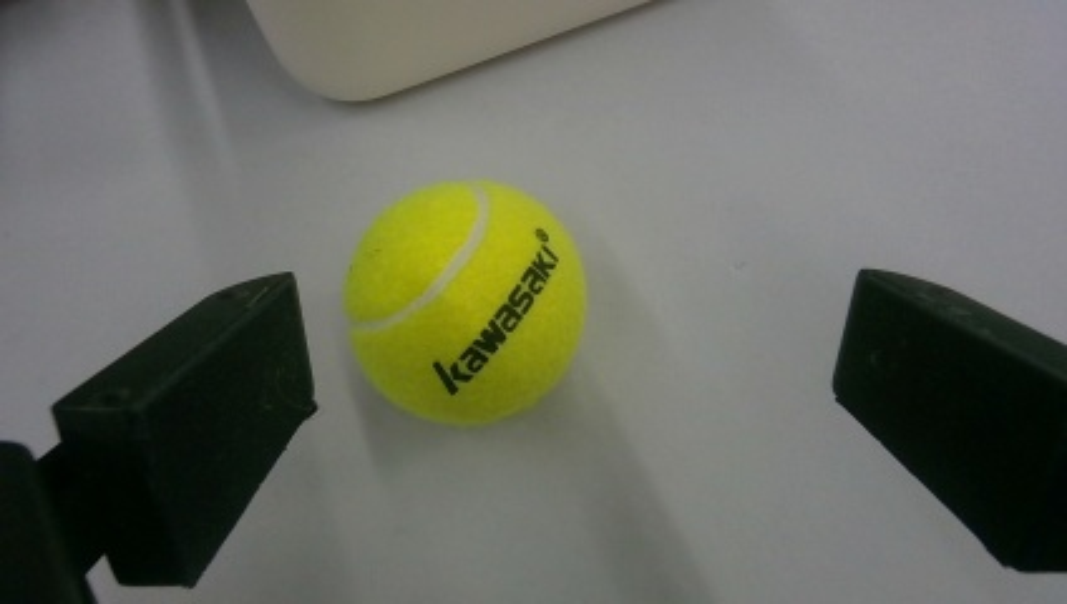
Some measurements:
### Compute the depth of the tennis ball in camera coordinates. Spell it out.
One hundred twenty-three millimetres.

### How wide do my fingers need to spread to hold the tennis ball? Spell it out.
Sixty millimetres.

